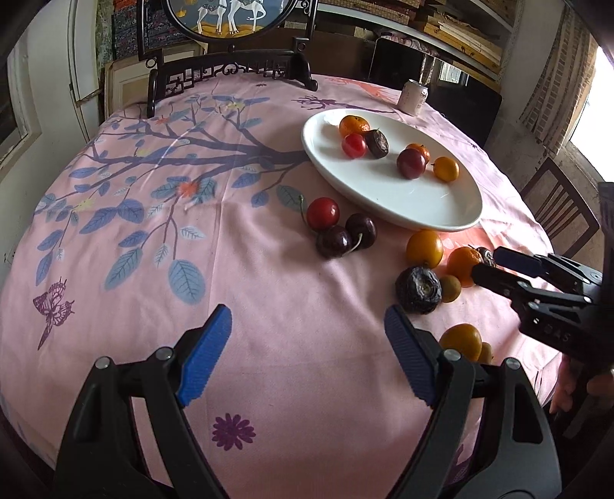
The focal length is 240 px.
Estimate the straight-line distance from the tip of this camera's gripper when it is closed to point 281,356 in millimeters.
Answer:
43

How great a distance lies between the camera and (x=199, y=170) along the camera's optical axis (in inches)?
9.44

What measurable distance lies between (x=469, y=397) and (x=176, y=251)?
0.673ft

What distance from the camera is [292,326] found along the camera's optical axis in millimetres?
156

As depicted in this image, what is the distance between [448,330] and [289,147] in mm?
267

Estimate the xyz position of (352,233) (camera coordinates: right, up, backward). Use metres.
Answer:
(0.038, 0.008, -0.194)

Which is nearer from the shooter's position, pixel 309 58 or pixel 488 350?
pixel 488 350

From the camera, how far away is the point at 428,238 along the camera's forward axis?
0.185m

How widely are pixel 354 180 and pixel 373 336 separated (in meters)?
0.169

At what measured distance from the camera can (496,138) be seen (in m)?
1.118

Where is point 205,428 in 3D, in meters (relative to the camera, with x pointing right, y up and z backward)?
(-0.062, -0.112, -0.101)

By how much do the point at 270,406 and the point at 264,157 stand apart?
0.251 m

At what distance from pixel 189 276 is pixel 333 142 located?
9.54 inches

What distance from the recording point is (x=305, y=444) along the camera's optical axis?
4.11 inches

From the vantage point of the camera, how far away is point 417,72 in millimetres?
1897

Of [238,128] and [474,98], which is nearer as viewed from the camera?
[238,128]

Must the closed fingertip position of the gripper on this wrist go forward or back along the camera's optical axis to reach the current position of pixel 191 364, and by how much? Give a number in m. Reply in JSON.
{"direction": "back", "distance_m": 0.062}

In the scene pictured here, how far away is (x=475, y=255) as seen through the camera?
17.8 cm

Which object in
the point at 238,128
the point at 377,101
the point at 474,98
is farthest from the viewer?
the point at 474,98

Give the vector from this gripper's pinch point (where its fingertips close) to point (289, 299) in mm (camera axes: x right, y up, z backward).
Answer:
(-12, -6, -37)

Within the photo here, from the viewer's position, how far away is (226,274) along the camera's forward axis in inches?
6.70

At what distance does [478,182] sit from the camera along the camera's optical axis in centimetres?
33.7

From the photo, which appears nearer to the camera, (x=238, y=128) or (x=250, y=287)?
(x=250, y=287)

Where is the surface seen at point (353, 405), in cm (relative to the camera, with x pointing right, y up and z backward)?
(3.0, -10.5, -12.5)

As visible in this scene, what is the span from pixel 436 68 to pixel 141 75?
2789 millimetres

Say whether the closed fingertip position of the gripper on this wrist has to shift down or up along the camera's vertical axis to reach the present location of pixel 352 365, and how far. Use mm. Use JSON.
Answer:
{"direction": "down", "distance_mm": 48}

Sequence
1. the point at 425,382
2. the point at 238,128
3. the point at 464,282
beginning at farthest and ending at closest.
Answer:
the point at 238,128
the point at 464,282
the point at 425,382
